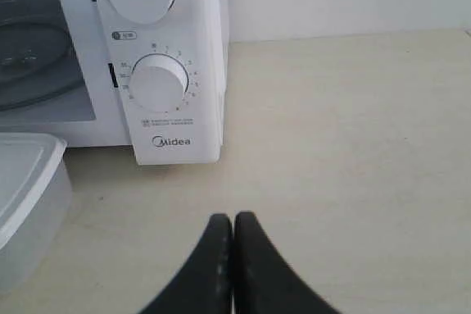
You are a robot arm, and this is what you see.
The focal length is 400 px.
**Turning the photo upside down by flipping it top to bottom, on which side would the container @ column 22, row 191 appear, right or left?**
left

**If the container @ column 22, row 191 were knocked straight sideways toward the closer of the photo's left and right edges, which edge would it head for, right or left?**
left

